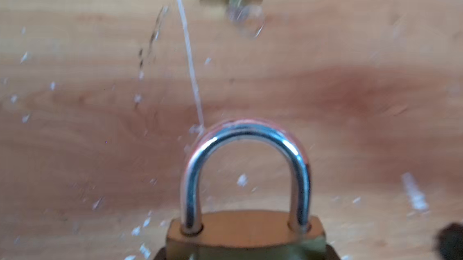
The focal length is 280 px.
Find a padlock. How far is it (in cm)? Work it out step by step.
Position in the image: (242, 259)
Edges: (166, 239), (325, 239)
Size in the image = 325 - 166 = 159 px
Actual size: about 4.6 cm
Depth = focal length * actual size / size in the image = 280 * 4.6 / 159 = 8.1 cm
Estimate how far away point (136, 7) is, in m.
0.242
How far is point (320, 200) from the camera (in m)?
0.211
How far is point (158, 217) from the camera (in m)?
0.195
